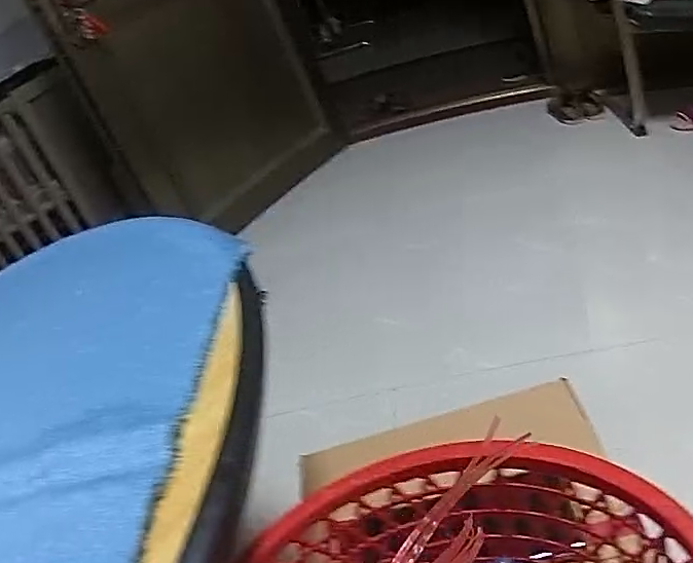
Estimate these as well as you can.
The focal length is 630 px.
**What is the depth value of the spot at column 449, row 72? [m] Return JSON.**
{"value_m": 3.16}

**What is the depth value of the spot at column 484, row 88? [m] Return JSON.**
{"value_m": 2.71}

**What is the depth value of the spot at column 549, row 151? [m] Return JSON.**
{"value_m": 1.97}

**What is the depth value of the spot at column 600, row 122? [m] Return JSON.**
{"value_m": 2.08}

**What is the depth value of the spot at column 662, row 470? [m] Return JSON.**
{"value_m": 0.86}

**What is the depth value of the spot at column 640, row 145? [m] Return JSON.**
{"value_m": 1.84}

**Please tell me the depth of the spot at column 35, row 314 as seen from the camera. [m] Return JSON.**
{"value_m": 0.54}

